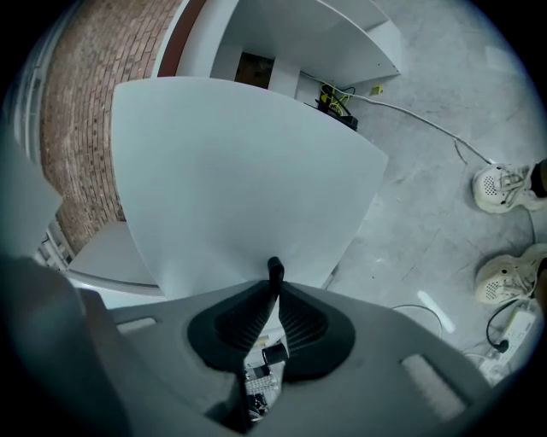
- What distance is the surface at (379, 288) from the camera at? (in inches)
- 16.5 inches
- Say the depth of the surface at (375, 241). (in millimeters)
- 463 millimeters
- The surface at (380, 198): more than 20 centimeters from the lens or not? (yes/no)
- yes
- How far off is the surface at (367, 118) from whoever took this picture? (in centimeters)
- 44.7 centimeters
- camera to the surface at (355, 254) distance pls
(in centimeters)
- 55.3 centimeters
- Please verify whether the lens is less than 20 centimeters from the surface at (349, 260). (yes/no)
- no
